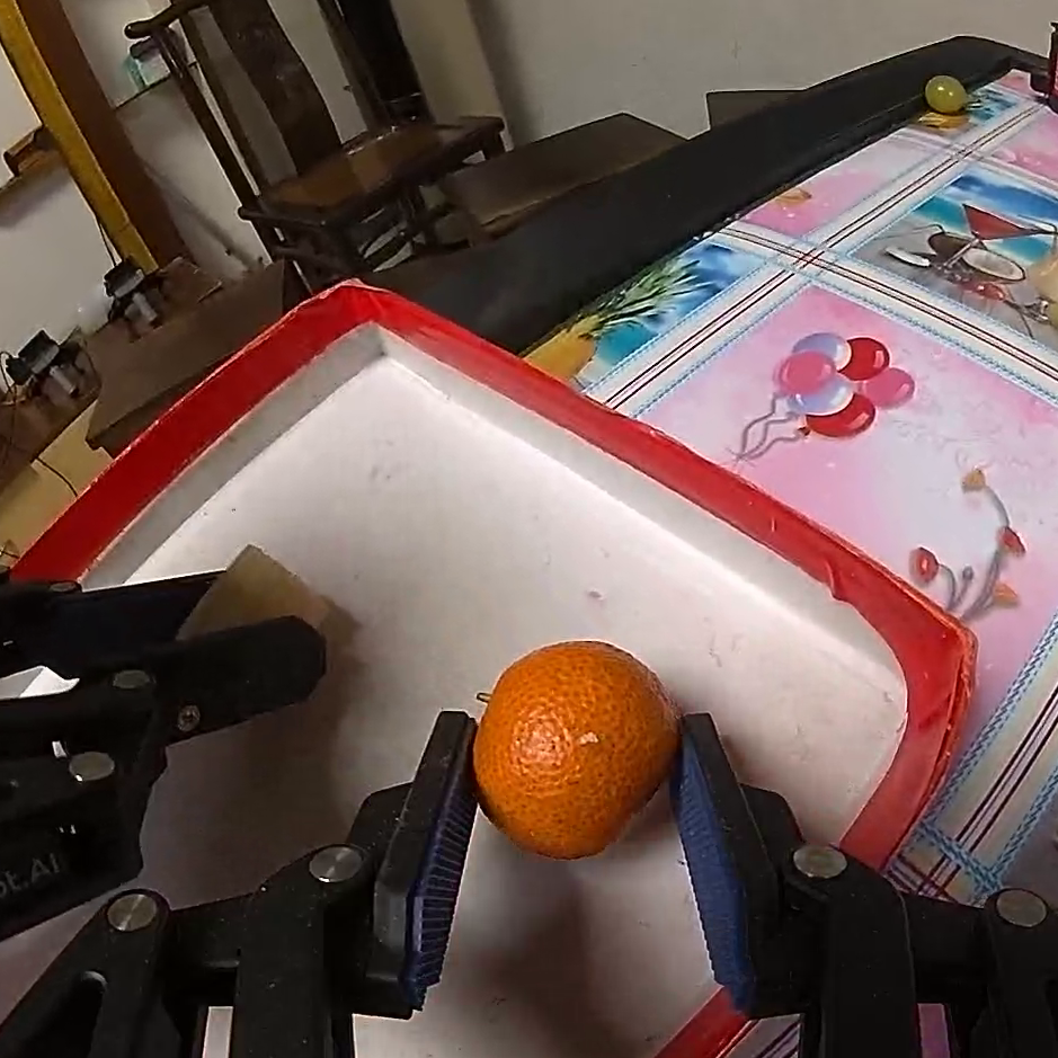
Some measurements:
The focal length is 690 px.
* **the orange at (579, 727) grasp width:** 3.0 cm
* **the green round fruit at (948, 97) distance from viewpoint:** 28.7 cm
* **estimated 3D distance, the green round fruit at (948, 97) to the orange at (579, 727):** 40.2 cm
